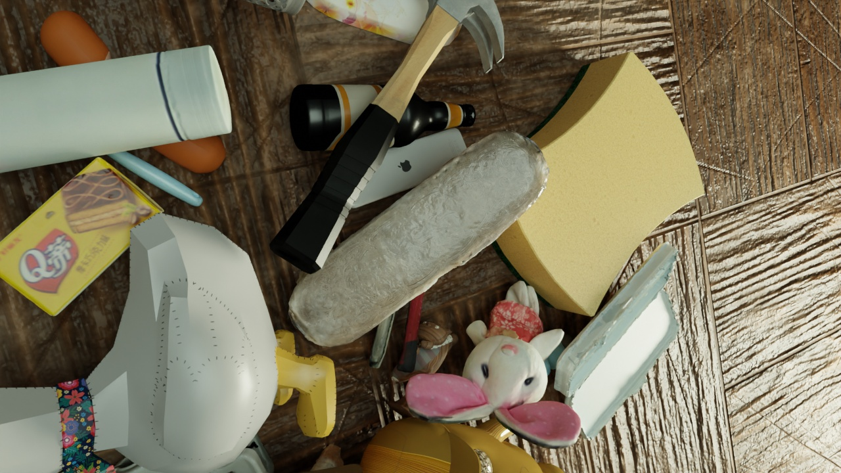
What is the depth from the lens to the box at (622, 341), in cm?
71.6
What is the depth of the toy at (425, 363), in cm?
61.7
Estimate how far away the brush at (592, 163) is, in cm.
67.9
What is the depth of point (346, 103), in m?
0.55
